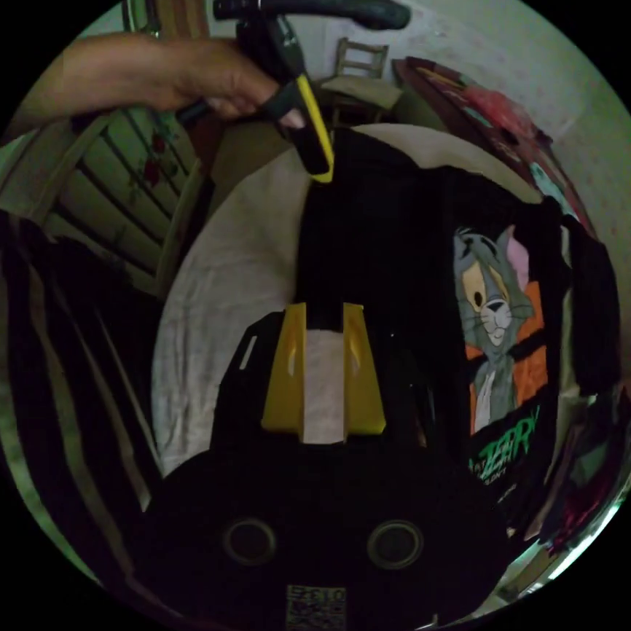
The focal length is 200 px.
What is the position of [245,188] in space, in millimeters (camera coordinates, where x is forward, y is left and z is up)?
(231, 94, 166)

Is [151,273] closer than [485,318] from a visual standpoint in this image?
No

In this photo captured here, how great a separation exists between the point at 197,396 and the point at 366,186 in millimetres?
310

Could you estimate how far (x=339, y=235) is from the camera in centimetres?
21.3

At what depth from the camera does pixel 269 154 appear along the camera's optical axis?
1.177 m

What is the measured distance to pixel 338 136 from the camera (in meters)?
0.230

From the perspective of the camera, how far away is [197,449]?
6.74 inches

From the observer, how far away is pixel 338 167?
0.227 m

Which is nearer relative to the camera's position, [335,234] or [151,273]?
[335,234]

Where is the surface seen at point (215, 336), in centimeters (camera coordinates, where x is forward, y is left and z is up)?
(19.6, 10.3, -2.2)

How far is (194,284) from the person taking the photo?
20.6 centimetres

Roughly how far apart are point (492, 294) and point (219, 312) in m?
0.338

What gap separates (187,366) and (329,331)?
15.4cm

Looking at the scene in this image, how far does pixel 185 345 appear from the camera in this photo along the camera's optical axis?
0.634 ft

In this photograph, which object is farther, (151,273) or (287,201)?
(151,273)

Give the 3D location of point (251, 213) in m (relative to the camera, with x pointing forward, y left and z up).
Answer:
(0.223, 0.078, 0.123)

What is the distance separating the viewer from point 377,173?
0.227 m

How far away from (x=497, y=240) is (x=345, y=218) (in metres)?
0.255

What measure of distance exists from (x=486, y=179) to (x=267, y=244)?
40.6 cm

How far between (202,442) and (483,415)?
1.087ft

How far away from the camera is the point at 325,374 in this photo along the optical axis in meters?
0.192
